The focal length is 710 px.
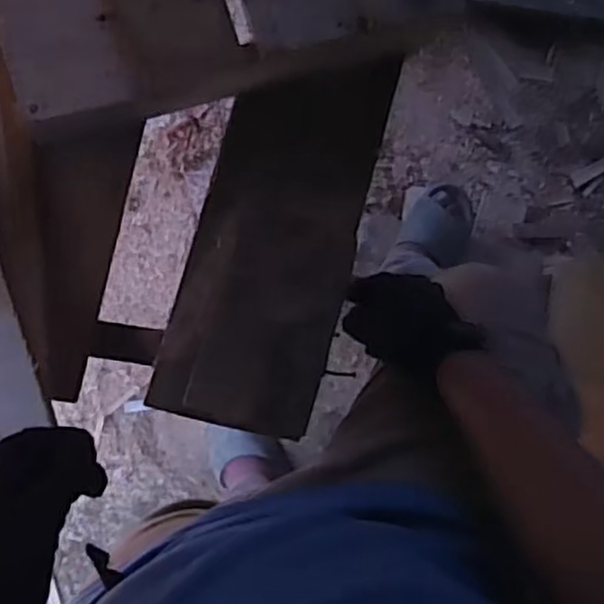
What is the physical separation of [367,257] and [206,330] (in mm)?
703

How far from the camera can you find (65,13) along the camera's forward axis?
1.928ft

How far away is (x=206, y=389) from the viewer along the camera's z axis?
0.684 metres

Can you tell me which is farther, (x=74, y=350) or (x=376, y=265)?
(x=376, y=265)

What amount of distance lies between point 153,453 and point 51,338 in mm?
877

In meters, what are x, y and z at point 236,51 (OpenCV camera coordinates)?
(-0.057, -0.219, 0.615)

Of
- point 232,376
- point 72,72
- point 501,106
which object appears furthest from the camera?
point 501,106

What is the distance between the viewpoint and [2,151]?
0.648 metres

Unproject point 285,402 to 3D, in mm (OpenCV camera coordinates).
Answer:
(-15, 94, 677)

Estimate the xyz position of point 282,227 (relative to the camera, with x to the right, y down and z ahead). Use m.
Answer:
(-0.019, -0.071, 0.682)

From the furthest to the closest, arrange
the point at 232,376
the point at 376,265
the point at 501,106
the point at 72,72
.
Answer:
the point at 501,106
the point at 376,265
the point at 232,376
the point at 72,72

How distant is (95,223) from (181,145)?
680mm

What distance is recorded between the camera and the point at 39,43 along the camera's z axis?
58.3cm

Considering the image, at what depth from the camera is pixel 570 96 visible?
4.749 ft

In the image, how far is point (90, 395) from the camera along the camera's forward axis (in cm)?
150.1

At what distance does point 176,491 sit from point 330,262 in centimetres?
96.3

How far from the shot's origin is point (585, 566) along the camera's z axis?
421mm

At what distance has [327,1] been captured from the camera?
2.012 feet

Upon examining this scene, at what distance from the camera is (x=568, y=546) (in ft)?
1.429

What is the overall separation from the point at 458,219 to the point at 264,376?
723 mm

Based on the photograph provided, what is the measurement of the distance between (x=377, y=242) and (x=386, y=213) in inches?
3.78

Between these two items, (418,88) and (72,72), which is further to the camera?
(418,88)

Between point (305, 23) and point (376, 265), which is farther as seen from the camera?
point (376, 265)
